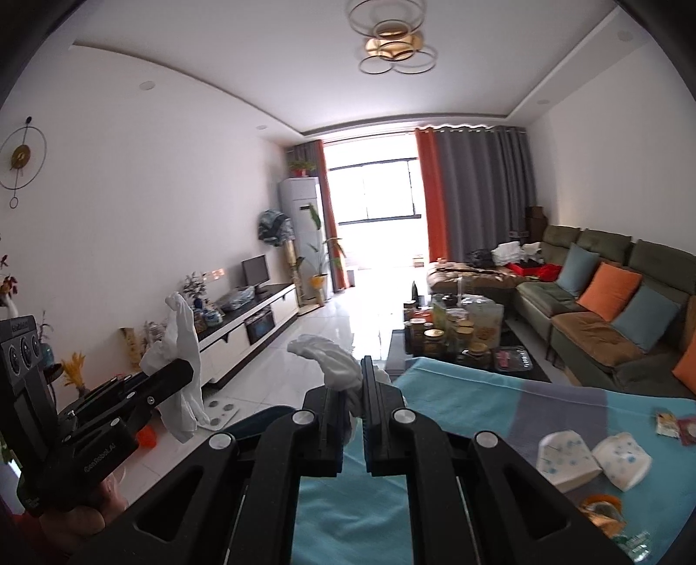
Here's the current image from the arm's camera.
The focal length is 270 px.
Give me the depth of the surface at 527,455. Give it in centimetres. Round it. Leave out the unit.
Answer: 24
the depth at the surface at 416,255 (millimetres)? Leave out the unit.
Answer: 4288
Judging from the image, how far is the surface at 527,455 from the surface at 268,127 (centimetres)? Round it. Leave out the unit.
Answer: 357
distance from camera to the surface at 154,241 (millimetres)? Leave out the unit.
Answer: 1593
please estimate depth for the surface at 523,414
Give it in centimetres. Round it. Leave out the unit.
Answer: 31
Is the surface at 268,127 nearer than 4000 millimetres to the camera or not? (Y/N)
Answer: Y.
